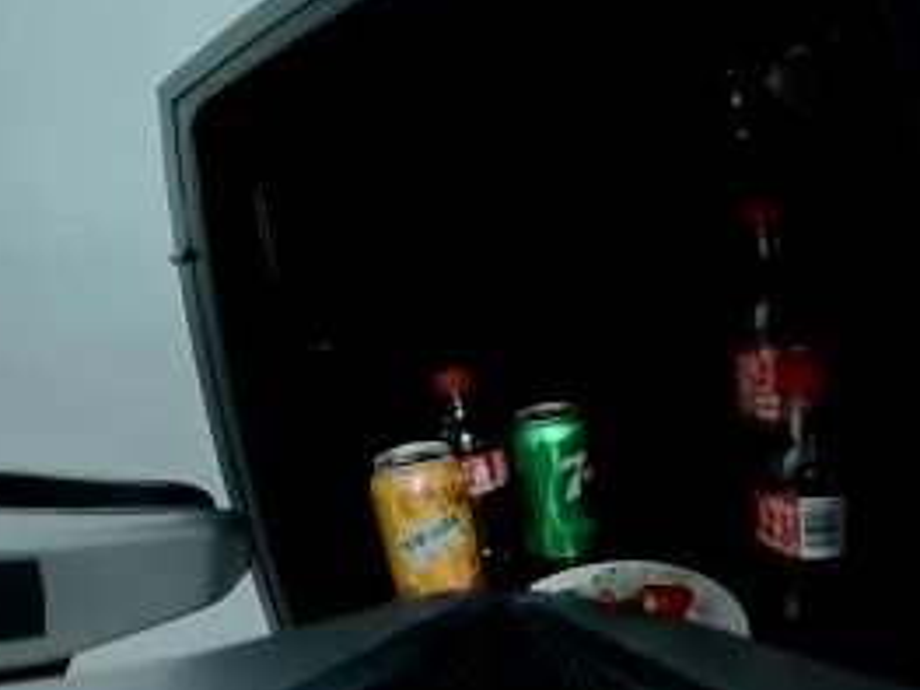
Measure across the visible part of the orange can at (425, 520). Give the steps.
Physical size ≈ 5.6 cm
Endpoints: (384, 530), (469, 510)
Size in pixels = √((469 - 384)² + (530 - 510)²) = 87 px
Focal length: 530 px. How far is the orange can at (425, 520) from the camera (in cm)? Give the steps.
Distance = focal length · physical size / size in pixels = 530 · 5.6 / 87 = 34.1 cm
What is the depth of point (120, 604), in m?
0.111
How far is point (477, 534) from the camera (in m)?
0.354
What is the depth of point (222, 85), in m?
0.243
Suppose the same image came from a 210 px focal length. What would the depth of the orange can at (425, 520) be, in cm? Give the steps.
Distance = focal length · physical size / size in pixels = 210 · 5.6 / 87 = 13.5 cm
